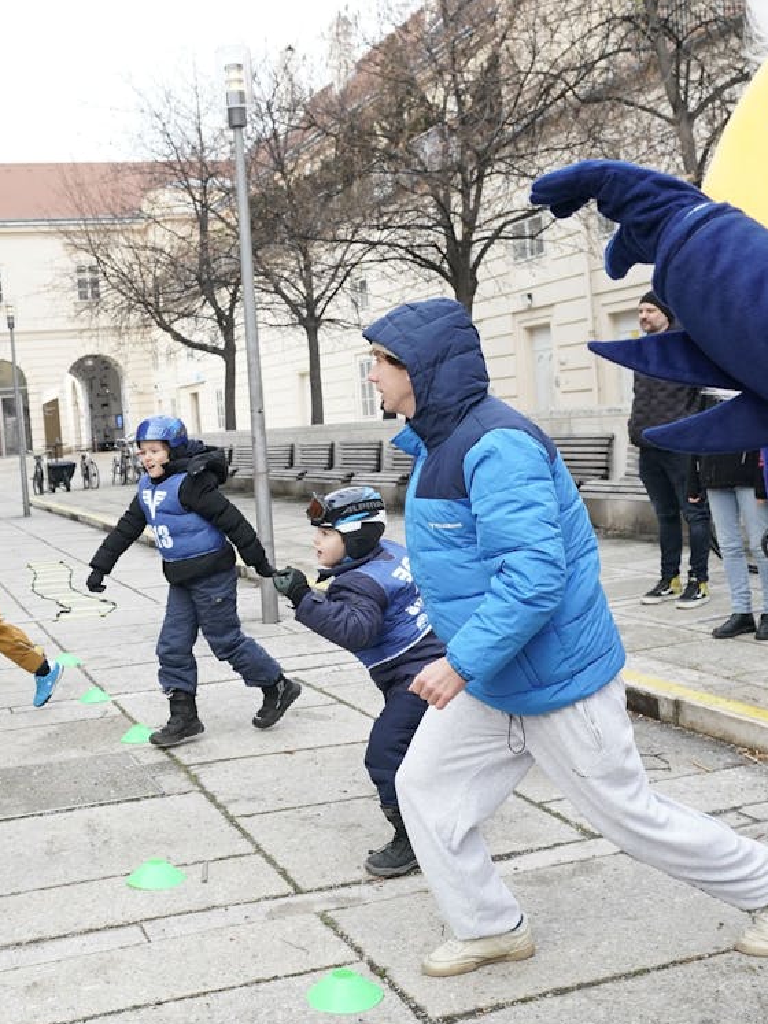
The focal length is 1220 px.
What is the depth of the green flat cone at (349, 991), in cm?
306.2
